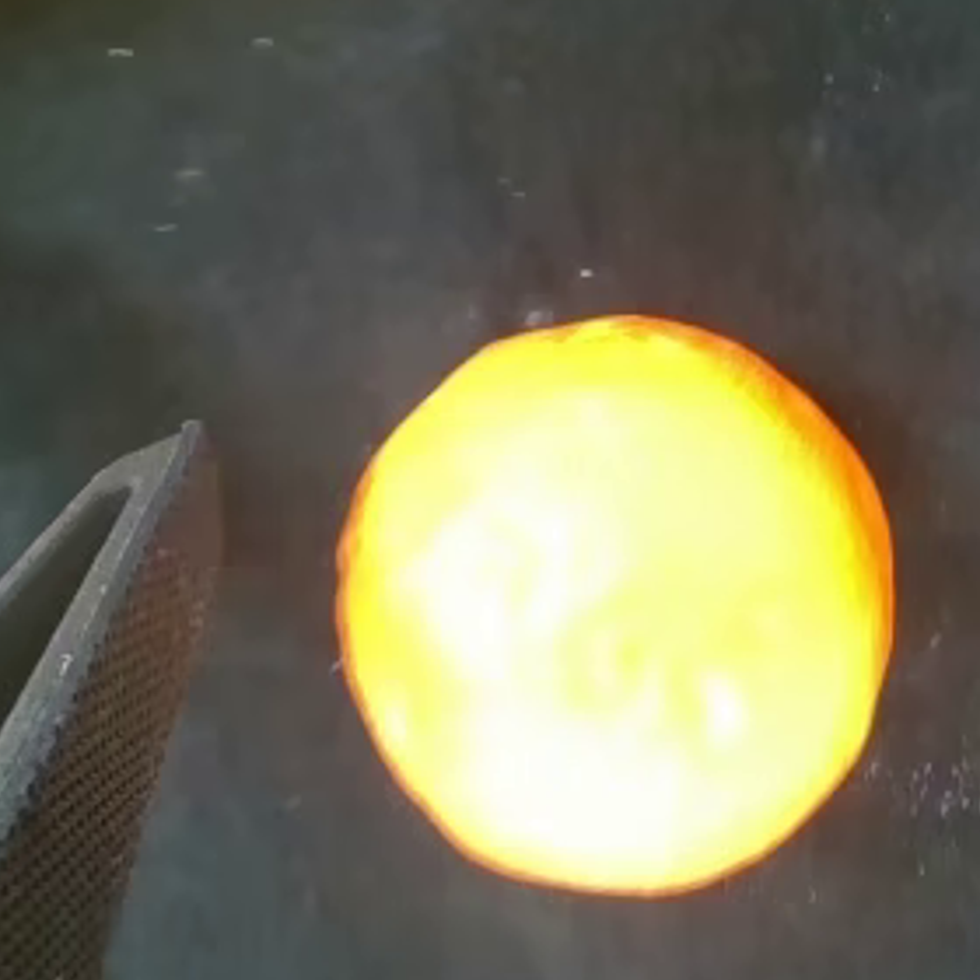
Question: Give me the range from the camera to the orange bun. In inches, please. Roughly is fine. Leave out the unit.
Answer: 5

Question: is the orange bun thinner than 1 in across
Answer: No.

